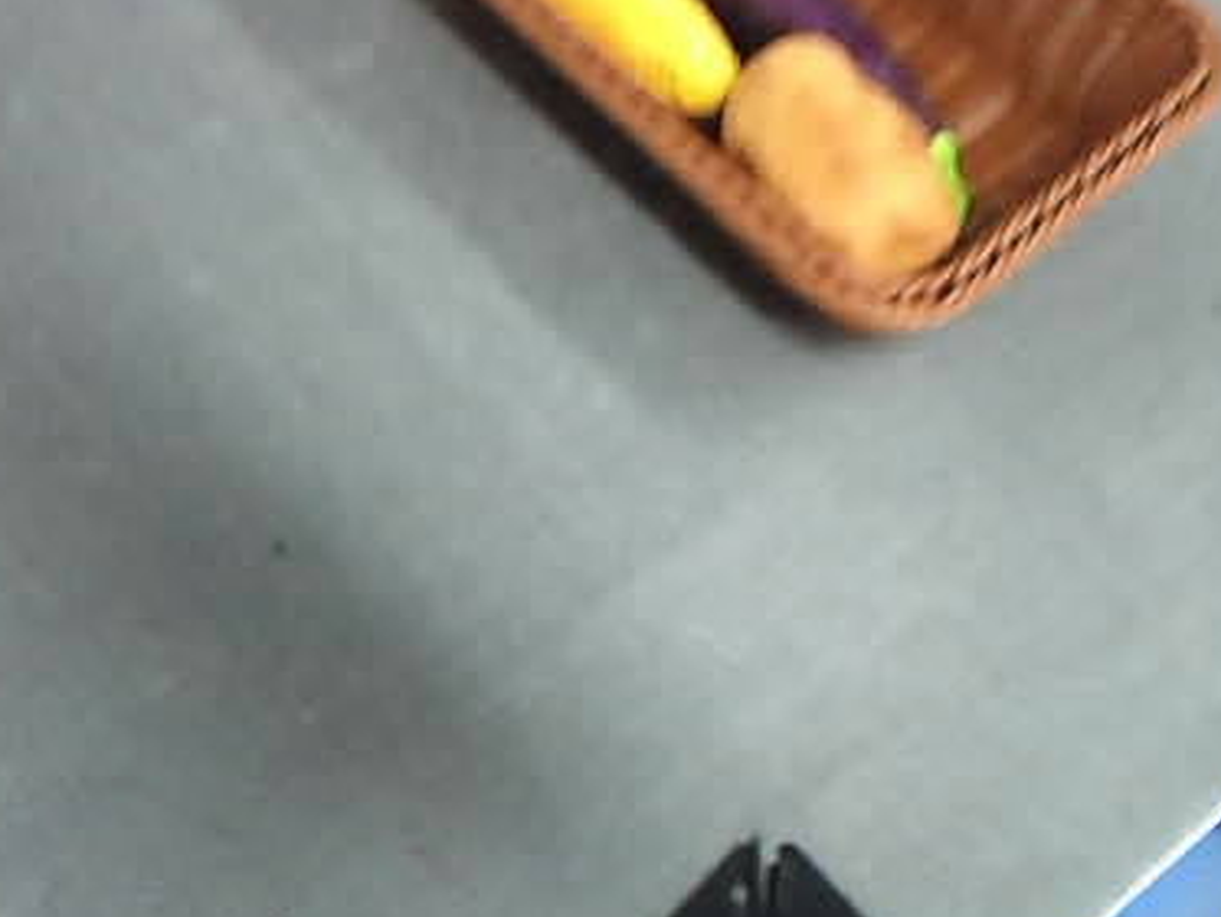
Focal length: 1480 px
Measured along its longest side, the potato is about 9.3 centimeters.
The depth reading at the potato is 48.8 centimeters.
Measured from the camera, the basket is 55.0 centimeters away.
